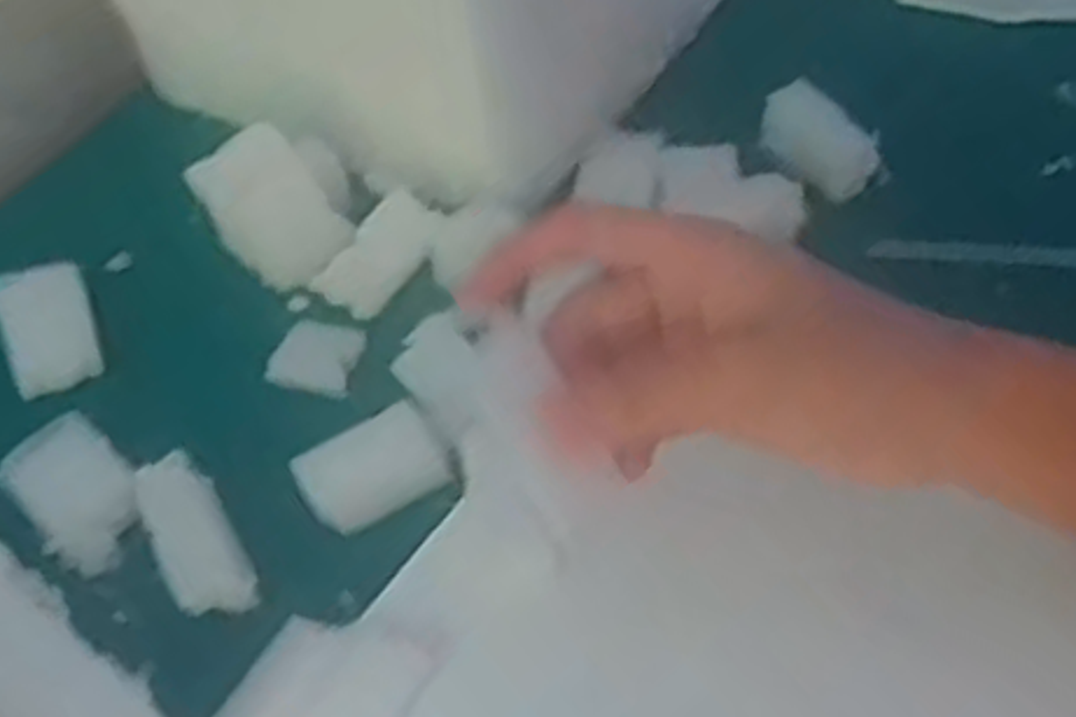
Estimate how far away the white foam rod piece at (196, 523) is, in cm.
47.6
